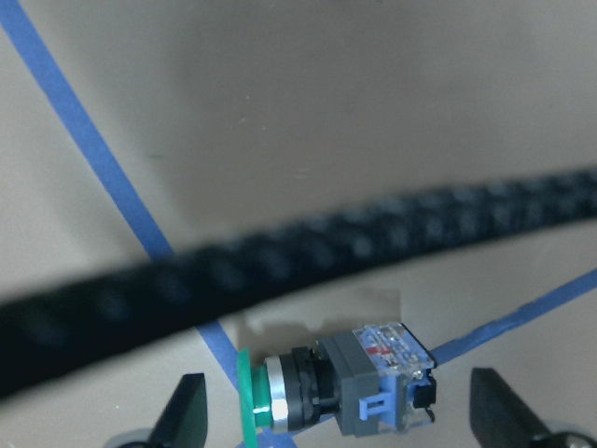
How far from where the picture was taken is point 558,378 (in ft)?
0.727

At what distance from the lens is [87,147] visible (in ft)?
0.550

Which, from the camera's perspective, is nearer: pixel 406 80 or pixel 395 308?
pixel 406 80

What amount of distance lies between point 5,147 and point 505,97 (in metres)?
0.200

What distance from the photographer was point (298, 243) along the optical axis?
187mm

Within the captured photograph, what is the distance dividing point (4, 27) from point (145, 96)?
53mm

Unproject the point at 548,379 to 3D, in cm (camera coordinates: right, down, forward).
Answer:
(12.7, 7.9, 22.1)

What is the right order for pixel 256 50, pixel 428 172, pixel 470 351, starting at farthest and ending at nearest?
pixel 470 351, pixel 428 172, pixel 256 50

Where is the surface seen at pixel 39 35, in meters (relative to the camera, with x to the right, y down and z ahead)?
(-0.095, -0.069, 0.156)

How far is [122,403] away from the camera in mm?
199

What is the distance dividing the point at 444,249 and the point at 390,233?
0.089 feet

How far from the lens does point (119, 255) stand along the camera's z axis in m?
0.181

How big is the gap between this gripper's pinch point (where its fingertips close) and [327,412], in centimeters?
1.5

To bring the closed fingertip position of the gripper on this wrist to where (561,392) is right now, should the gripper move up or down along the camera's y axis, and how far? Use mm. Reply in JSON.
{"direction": "down", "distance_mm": 29}

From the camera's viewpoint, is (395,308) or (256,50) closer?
(256,50)

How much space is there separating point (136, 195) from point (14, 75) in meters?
0.061

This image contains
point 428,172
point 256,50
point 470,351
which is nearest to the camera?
point 256,50

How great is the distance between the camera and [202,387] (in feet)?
0.463

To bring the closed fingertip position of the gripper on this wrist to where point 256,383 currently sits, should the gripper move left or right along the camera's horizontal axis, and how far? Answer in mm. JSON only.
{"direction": "left", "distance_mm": 29}

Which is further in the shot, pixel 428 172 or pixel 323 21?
pixel 428 172

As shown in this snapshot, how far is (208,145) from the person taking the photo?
172 millimetres

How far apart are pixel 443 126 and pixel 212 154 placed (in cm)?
9.6

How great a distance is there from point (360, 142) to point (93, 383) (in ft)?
0.522

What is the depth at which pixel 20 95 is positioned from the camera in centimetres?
16.0

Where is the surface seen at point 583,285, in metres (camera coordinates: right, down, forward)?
(0.136, 0.029, 0.208)

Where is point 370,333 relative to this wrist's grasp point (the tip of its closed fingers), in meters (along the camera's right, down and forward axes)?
(0.017, -0.011, 0.025)

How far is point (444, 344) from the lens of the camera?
0.209 m
